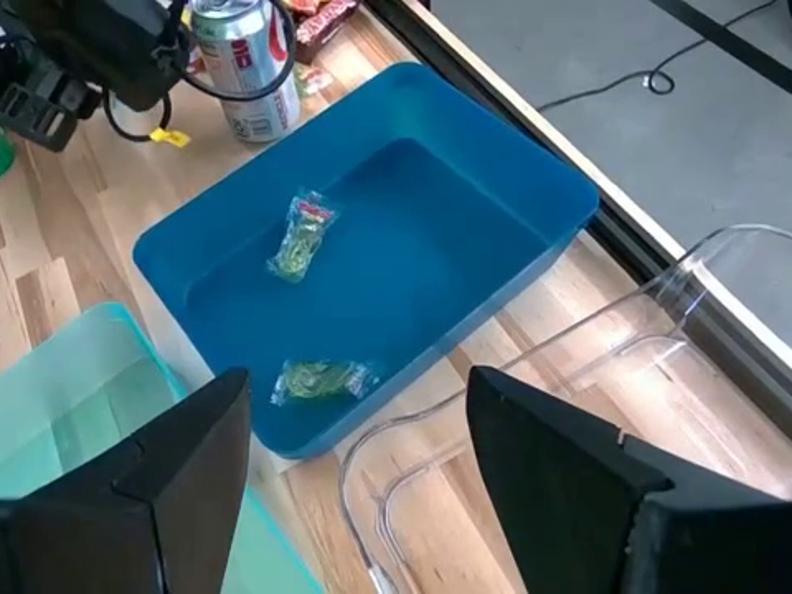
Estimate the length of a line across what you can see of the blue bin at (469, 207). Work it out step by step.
Real size ≈ 26.7 cm
Edge pixels: (207, 361), (526, 137)
Size in pixels = √((526 − 207)² + (361 − 137)²) = 390 px
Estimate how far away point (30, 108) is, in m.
0.41
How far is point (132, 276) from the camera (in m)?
0.43
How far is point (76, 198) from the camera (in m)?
0.48
